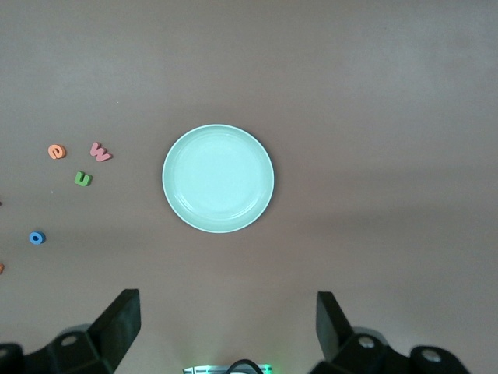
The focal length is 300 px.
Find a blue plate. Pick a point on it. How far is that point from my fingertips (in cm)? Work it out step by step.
Where the fingertips would meet: at (231, 298), depth ≈ 16.4 cm
Blue plate: at (219, 178), depth ≈ 55.5 cm
Ahead = object depth - fingertip depth = 55.5 - 16.4 = 39.1 cm
Right of the fingertips ≈ -4.8 cm
Down from the fingertips ≈ -7.7 cm
Straight-line distance = sqrt(ahead^2 + right^2 + down^2) = sqrt(39.1^2 + (-4.8)^2 + (-7.7)^2) = 40.1 cm
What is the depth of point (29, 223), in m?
0.579
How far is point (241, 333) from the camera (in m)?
0.643
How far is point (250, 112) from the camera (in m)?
0.531
